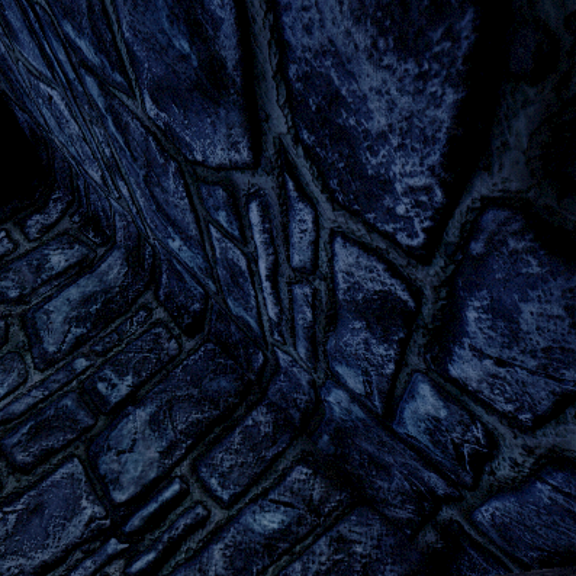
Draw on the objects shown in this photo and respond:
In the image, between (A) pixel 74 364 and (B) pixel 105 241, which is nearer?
(A) pixel 74 364

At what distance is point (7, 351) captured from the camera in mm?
3477

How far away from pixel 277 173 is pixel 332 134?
1.11 feet

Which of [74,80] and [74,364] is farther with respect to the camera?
[74,364]

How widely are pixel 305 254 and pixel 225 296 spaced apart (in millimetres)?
1216

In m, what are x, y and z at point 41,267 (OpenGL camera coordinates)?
(-2.12, 0.16, -3.97)

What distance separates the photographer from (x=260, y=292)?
2.27 metres

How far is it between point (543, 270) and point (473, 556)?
6.15ft

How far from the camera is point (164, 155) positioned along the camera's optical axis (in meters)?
2.18

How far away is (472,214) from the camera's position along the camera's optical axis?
100 centimetres

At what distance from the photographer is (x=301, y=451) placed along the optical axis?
9.28 feet

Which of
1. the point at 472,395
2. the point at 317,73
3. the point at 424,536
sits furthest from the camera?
the point at 424,536

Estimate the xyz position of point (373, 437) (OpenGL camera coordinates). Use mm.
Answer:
(426, -755, -2260)

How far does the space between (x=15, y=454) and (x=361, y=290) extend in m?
2.80

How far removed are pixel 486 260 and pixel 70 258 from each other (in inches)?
148

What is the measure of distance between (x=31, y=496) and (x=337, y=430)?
2.04 metres

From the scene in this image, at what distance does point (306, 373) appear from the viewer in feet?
8.12

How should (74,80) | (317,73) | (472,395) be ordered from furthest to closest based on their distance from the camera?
(74,80) → (472,395) → (317,73)

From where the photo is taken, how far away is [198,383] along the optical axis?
3.23 m

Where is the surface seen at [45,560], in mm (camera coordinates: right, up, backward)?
(-1476, -1659, -2574)

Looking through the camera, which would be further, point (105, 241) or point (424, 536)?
point (105, 241)

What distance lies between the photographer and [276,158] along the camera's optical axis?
1.46m

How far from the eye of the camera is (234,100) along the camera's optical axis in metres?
1.45
